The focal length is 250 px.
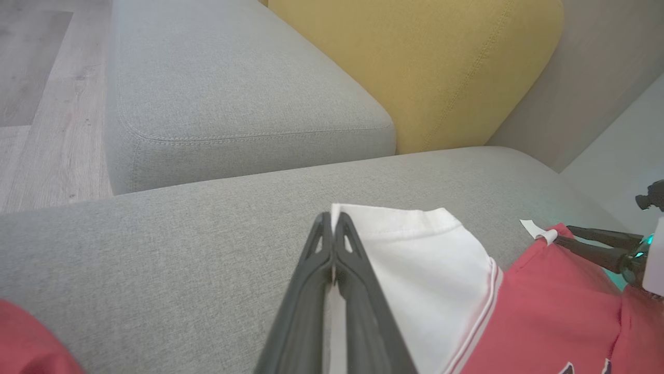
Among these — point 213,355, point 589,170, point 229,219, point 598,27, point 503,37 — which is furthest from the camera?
point 589,170

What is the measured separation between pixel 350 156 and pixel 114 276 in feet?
1.410

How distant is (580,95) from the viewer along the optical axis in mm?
592

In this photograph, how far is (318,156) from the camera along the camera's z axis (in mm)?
485

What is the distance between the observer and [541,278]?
261mm

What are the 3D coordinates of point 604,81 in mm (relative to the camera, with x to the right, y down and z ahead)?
(630, -272, 550)

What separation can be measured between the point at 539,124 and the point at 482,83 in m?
0.285

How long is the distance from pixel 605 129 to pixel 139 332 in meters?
1.080

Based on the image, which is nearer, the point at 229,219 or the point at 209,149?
the point at 229,219

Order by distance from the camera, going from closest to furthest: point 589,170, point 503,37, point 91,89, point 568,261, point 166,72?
point 568,261, point 166,72, point 503,37, point 589,170, point 91,89

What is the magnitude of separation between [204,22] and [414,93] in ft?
1.805

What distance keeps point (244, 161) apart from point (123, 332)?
0.294 meters

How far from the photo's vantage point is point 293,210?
265mm

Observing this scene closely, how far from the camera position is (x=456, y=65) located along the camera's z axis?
1.694ft

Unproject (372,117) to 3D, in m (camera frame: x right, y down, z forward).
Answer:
(0.089, -0.181, 0.564)

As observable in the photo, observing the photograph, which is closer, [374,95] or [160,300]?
[160,300]

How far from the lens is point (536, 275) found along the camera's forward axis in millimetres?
262

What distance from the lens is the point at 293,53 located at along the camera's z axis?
636 mm

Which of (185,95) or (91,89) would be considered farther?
(91,89)

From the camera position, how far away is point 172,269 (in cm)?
18.9

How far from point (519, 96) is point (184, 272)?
80.1cm

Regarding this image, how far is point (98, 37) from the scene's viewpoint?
1.202m

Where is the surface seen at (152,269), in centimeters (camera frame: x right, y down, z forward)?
(-13.5, 5.3, 18.5)
